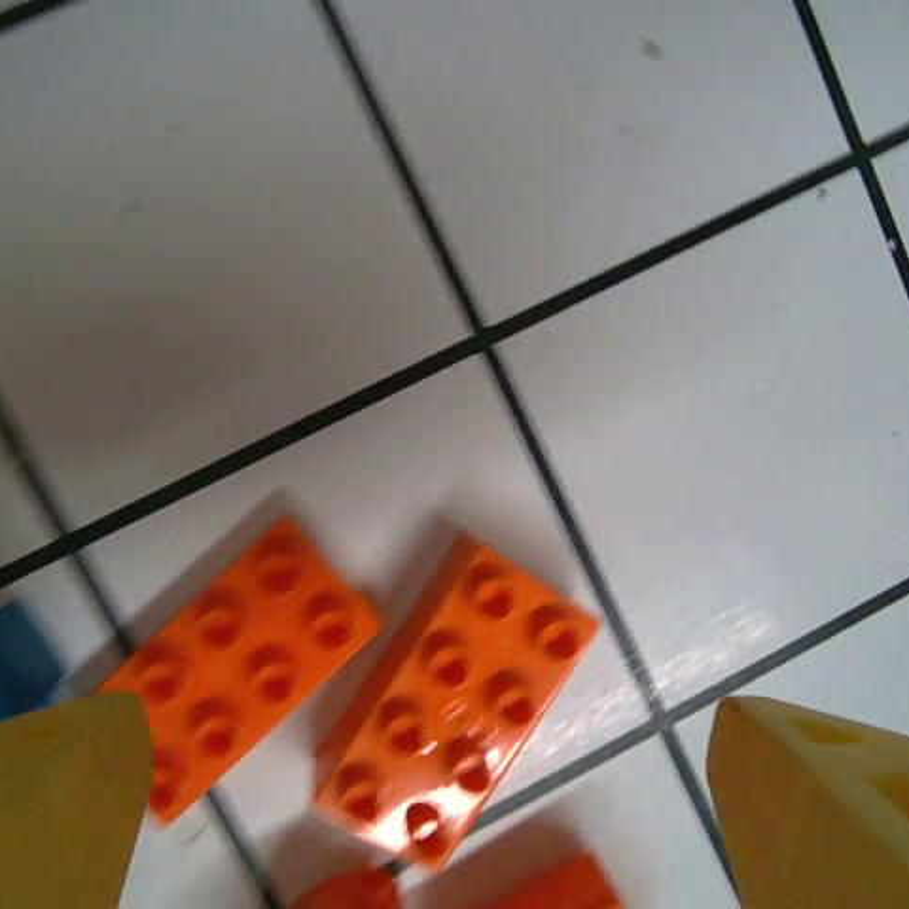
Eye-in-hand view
If the orange brick at pixel (487, 644) tows the orange-red lego at pixel (277, 623) behind it, which way is the pair heading in the image, right or left?
Answer:
Right.
Which word wrongly describes where the orange brick at pixel (487, 644) is relative to the orange-red lego at pixel (277, 623), right or left?
Answer:
Left.
